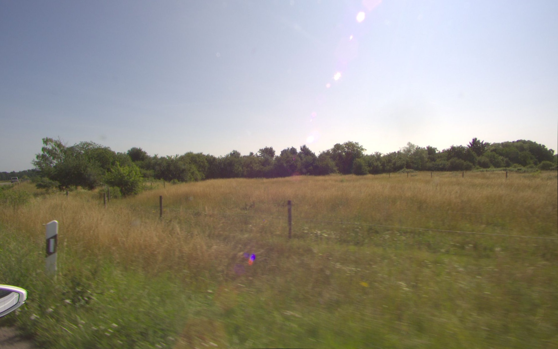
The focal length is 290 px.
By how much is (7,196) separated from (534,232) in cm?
2216

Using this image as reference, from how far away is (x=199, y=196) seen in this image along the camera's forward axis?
23999mm

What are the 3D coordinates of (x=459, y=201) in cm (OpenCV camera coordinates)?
(932, 105, 1477)

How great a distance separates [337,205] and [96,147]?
77258mm

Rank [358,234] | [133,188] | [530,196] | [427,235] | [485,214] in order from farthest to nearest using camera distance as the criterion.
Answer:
[133,188] → [530,196] → [485,214] → [427,235] → [358,234]

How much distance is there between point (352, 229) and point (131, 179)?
25416mm

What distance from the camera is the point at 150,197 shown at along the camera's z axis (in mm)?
24433

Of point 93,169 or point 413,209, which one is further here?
point 93,169

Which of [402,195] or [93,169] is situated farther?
[93,169]

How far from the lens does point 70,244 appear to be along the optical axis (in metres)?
6.59

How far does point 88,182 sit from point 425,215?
151 ft

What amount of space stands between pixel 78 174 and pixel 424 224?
1865 inches

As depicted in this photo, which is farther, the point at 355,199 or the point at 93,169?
the point at 93,169

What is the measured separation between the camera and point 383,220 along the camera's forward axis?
1138 centimetres

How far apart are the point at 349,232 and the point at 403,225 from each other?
301 cm

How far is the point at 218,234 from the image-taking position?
989cm

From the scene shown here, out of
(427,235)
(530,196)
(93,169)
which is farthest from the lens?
(93,169)

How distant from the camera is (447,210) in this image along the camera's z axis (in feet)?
42.7

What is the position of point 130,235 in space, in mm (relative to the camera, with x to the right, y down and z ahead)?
(-3042, 1093, 5825)

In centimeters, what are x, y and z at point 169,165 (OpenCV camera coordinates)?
(-2391, -290, 6210)

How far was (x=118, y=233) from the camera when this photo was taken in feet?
19.8

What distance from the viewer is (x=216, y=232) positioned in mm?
8544

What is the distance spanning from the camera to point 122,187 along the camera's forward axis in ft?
96.2
